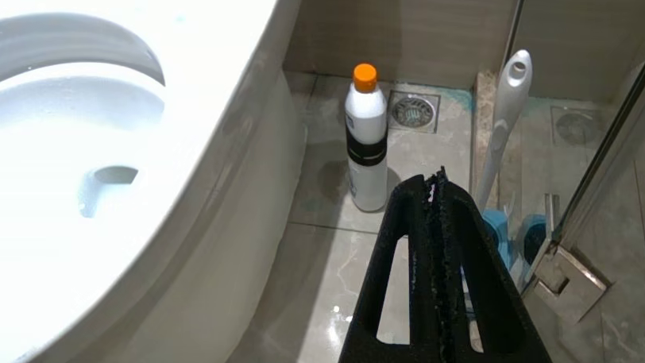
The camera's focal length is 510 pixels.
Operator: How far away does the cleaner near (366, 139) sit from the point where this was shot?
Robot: Roughly 29.6 inches.
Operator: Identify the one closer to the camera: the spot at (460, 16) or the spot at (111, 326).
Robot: The spot at (111, 326).
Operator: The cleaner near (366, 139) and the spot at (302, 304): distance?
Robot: Roughly 10.9 inches.
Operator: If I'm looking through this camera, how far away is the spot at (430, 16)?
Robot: Roughly 36.9 inches.
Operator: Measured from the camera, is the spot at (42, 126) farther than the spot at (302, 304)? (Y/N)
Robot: N.
